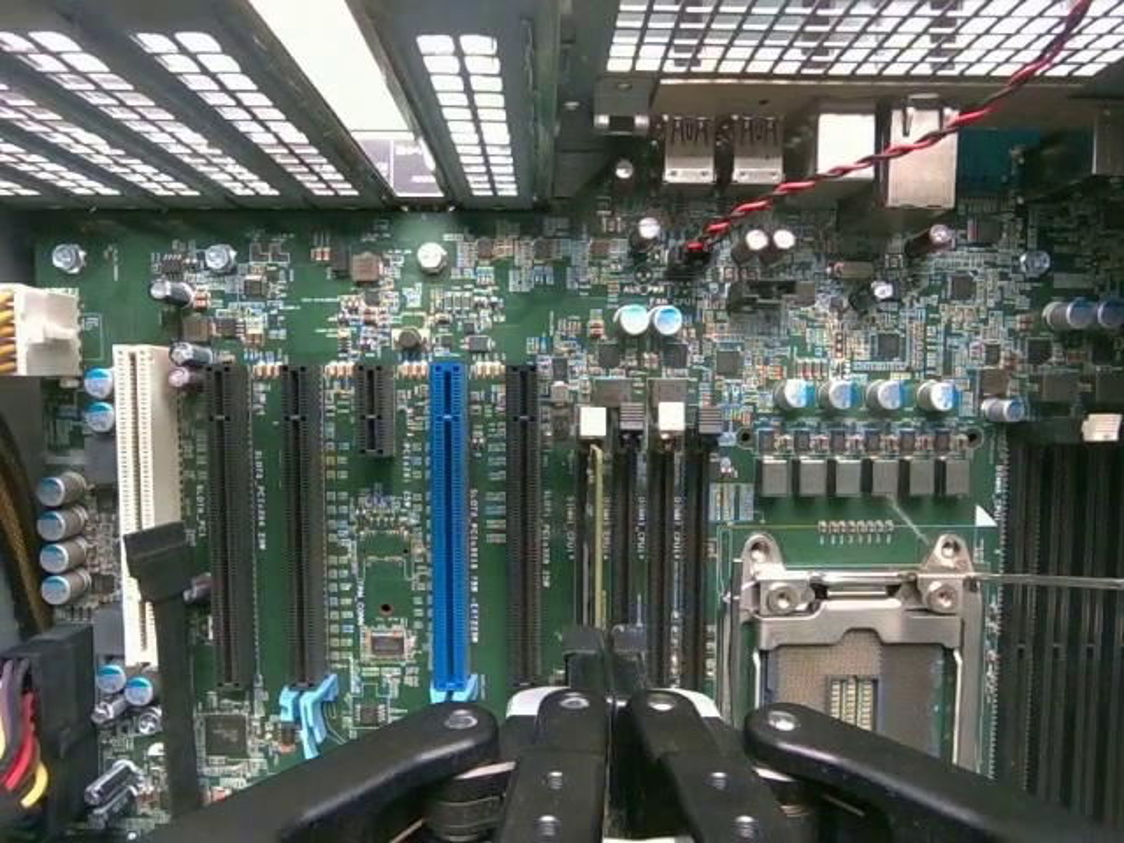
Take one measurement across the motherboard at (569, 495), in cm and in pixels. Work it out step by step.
Real size ≈ 27.1 cm
Opposite edges: (48, 525), (1005, 470)
Size in the image = √((1005 − 48)² + (525 − 470)²) = 959 px
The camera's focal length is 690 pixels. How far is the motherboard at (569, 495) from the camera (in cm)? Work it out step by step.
Distance = focal length × real size ÷ size in the image = 690 × 27.1 ÷ 959 = 19.5 cm
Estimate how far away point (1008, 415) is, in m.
0.191
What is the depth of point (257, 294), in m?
0.192
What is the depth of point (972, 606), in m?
0.200
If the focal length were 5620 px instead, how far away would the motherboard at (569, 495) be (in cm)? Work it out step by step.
Distance = focal length × real size ÷ size in the image = 5620 × 27.1 ÷ 959 = 158.8 cm
